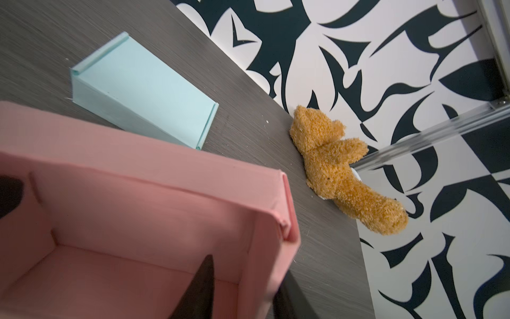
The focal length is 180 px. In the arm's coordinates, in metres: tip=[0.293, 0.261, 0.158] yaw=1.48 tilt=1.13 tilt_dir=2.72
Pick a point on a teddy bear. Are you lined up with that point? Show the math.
Teddy bear: pixel (328, 153)
Spot straight below the gripper: (166, 273)
Offset right in the picture ~ 0.278 m
Offset up in the picture ~ 0.211 m
Picture right, in the arm's axes = (cos(yaw), sin(yaw)) = (cos(1.48), sin(1.48)) = (0.091, 0.996)
Picture up, in the arm's axes = (-sin(yaw), cos(yaw)) = (-0.996, 0.091)
Move = offset right * picture right + offset up * picture up = 0.278 * (0.091, 0.996) + 0.211 * (-0.996, 0.091) = (-0.185, 0.296) m
Goal = tip + move = (0.293, 0.261) + (-0.185, 0.296) = (0.108, 0.557) m
Length of the move = sqrt((-0.185)**2 + 0.296**2) = 0.349 m
Lined up (within 0.02 m)? 0.349 >= 0.02, so no
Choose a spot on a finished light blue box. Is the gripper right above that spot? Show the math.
Finished light blue box: pixel (128, 88)
Spot straight below the gripper: (166, 273)
Offset right in the picture ~ -0.095 m
Offset up in the picture ~ 0.179 m
Picture right, in the arm's axes = (cos(yaw), sin(yaw)) = (cos(1.48), sin(1.48)) = (0.091, 0.996)
Picture up, in the arm's axes = (-sin(yaw), cos(yaw)) = (-0.996, 0.091)
Move = offset right * picture right + offset up * picture up = -0.095 * (0.091, 0.996) + 0.179 * (-0.996, 0.091) = (-0.187, -0.078) m
Goal = tip + move = (0.293, 0.261) + (-0.187, -0.078) = (0.106, 0.183) m
Length of the move = sqrt((-0.187)**2 + (-0.078)**2) = 0.203 m
Lined up (within 0.02 m)? 0.203 >= 0.02, so no
